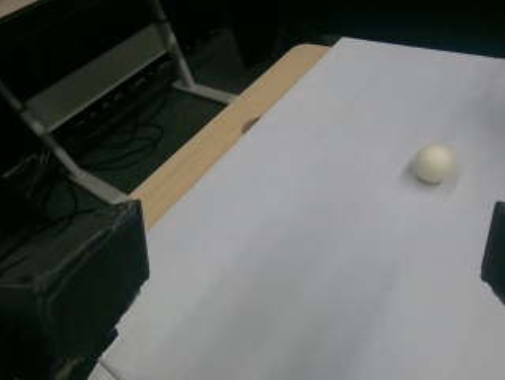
Question: Tell me how far into the scene the ball sits, measured from the camera. In cm, please. Answer in a sentence.
Answer: The photo places the ball at a depth of 35.2 cm.

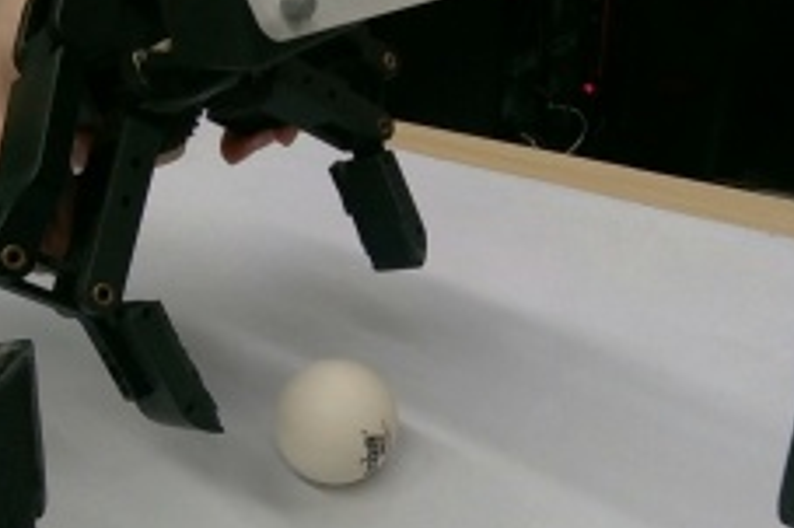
Question: Tell me how far into the scene the ball sits, measured from the camera. In cm, please. Answer in a sentence.
Answer: The photo places the ball at a depth of 22.9 cm.

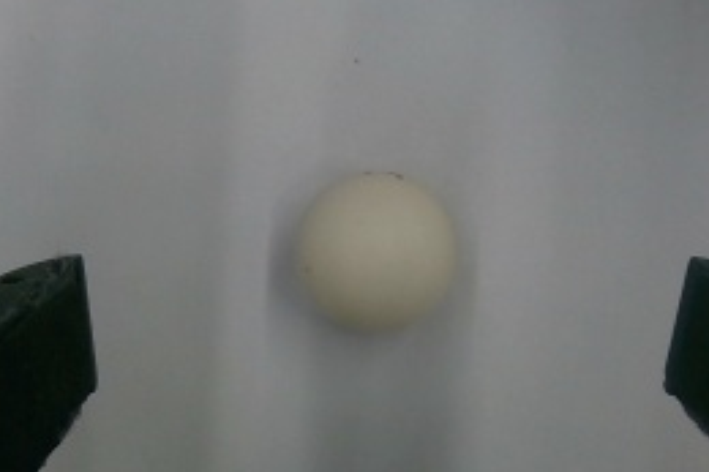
Question: Tell me how far into the scene the small cream-white plastic ball sits, measured from the camera. In cm, please. Answer in a sentence.
Answer: The photo places the small cream-white plastic ball at a depth of 13.3 cm.

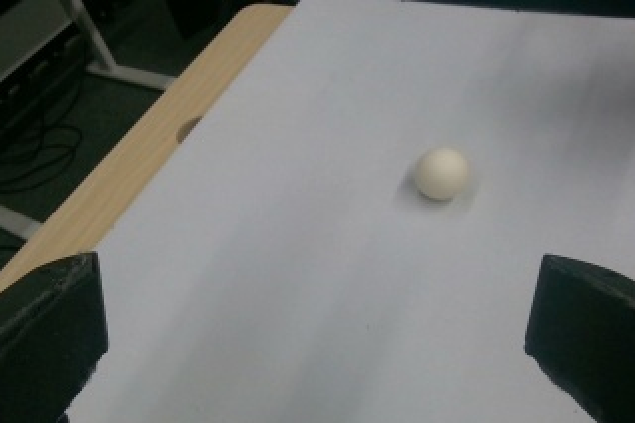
Question: Tell me how far into the scene the white ball sits, measured from the camera. In cm, please. Answer in a sentence.
Answer: The photo places the white ball at a depth of 31.9 cm.

